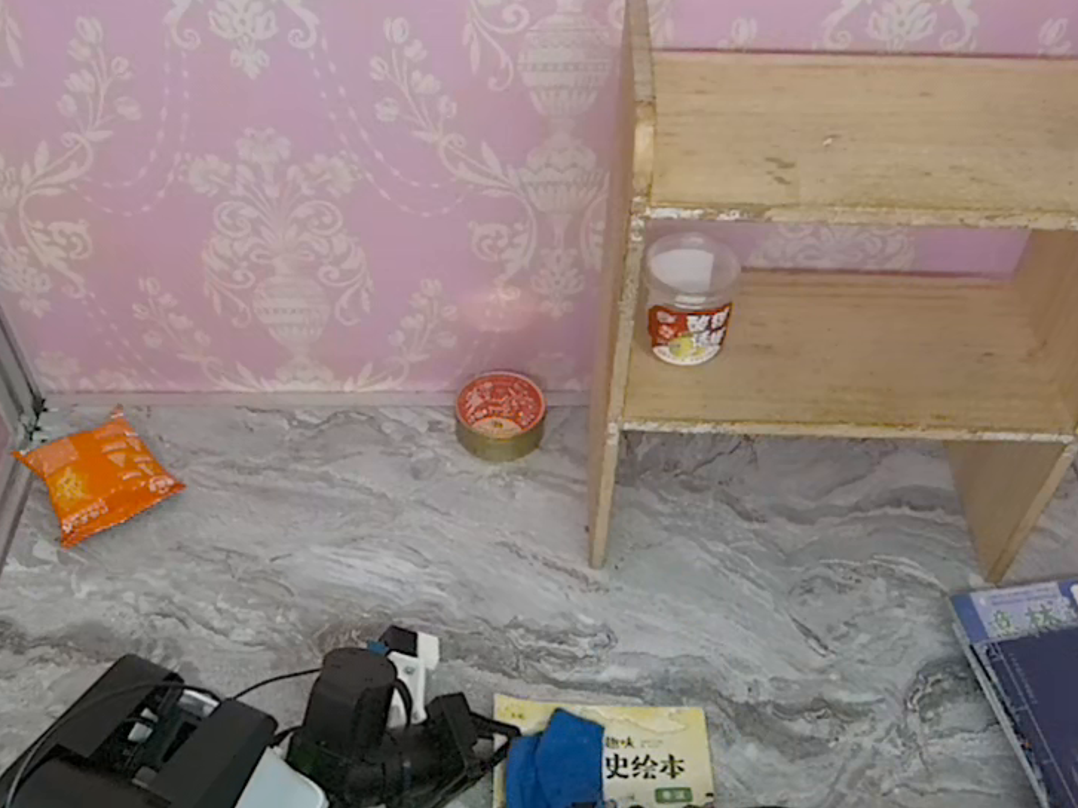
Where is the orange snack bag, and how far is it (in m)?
(98, 477), 1.115 m
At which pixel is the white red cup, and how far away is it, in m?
(691, 277), 0.949 m
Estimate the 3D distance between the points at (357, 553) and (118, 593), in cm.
23.4
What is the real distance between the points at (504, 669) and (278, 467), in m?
0.345
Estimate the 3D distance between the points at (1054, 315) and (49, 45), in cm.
90.6
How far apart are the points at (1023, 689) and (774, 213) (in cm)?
47.5
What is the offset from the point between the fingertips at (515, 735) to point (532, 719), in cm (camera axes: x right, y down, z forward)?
1.4, -1.4, 0.3
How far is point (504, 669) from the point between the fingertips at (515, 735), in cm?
7.4
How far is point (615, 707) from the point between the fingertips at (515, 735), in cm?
9.5
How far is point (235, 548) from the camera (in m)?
1.103
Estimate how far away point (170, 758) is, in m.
0.548
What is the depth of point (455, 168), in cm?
105.1
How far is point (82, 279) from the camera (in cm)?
115.5
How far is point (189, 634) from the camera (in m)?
1.042
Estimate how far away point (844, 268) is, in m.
1.139
